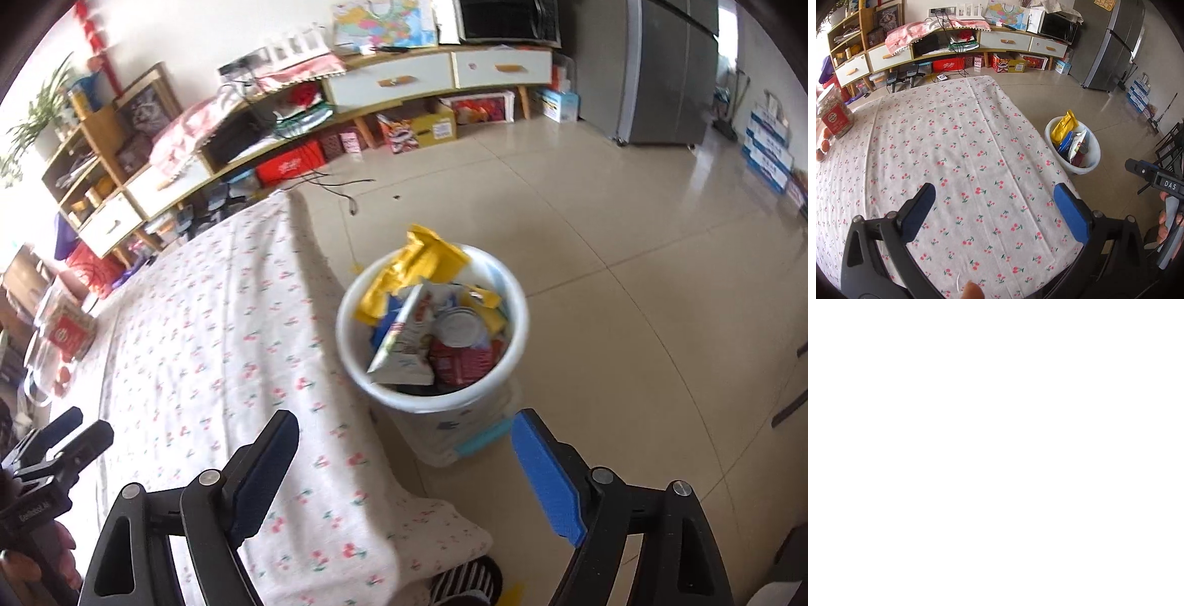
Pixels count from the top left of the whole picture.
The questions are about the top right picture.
The distance between the camera and the surface at column 1104, row 103 comes out to 123 cm.
The distance between the camera and the cherry-print tablecloth at pixel column 963, row 143 comes out to 29 cm.
The distance between the camera and the surface at column 918, row 107 comes out to 33 cm.
The distance between the camera and the surface at column 1045, row 52 comes out to 115 cm.
The distance between the camera and the surface at column 985, row 113 comes out to 34 cm.
The distance between the camera and the surface at column 1085, row 53 comes out to 107 cm.
